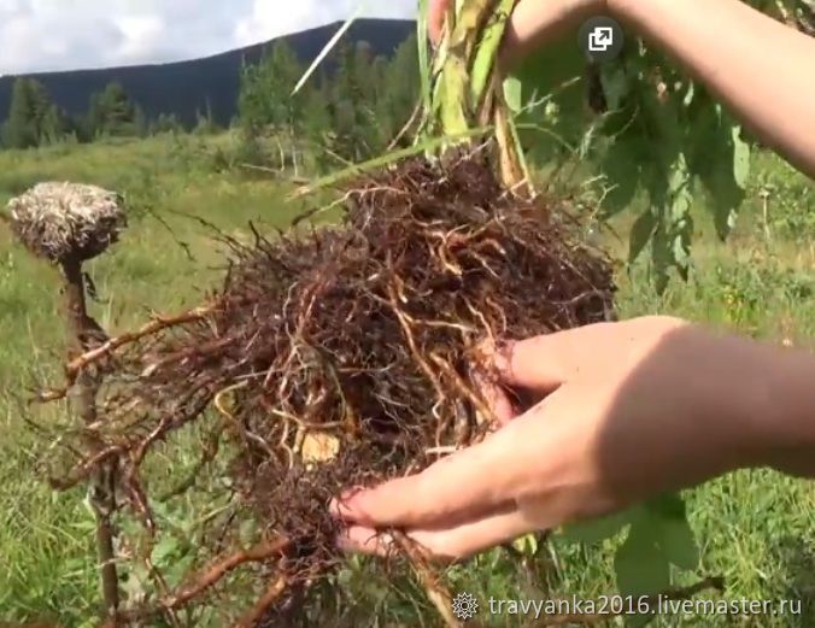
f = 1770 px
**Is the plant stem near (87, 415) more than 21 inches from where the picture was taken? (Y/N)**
Y

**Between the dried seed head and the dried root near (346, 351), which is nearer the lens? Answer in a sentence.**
The nearer one is the dried root.

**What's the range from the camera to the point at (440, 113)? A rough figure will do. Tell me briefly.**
Roughly 33 inches from the viewpoint.

